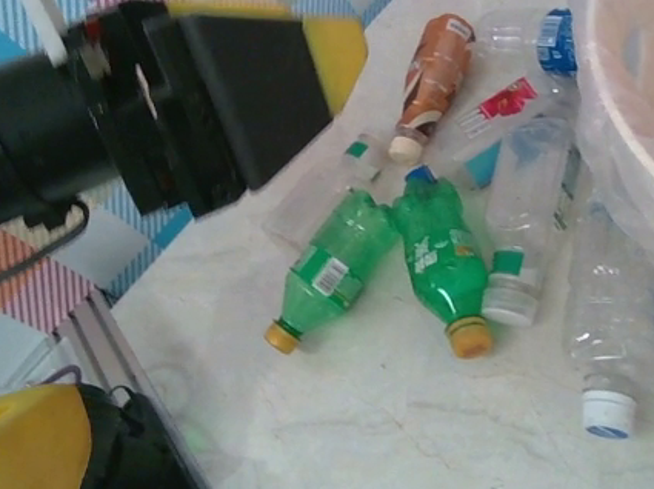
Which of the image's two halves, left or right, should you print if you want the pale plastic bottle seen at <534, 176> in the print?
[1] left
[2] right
2
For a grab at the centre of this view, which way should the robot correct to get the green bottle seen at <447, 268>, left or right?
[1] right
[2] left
1
